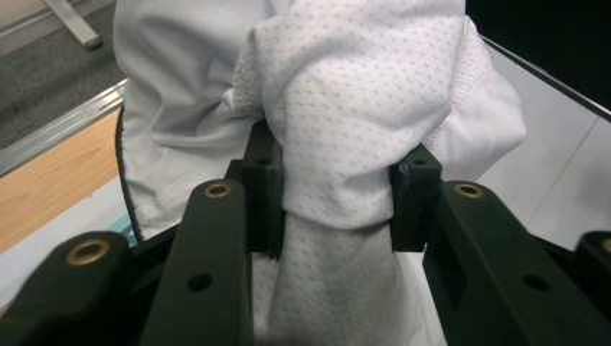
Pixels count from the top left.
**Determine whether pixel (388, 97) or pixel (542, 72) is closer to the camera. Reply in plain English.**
When pixel (388, 97) and pixel (542, 72) are compared by distance to the camera, the closer is pixel (388, 97).

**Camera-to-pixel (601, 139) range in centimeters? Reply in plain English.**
The distance from the camera to pixel (601, 139) is 45.9cm.

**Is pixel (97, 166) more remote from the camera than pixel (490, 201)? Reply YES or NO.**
YES

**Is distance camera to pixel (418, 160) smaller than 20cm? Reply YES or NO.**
YES

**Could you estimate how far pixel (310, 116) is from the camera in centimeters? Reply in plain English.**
The camera is separated from pixel (310, 116) by 7.9cm.

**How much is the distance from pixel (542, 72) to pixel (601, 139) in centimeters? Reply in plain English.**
Pixel (542, 72) and pixel (601, 139) are 13.5cm apart.

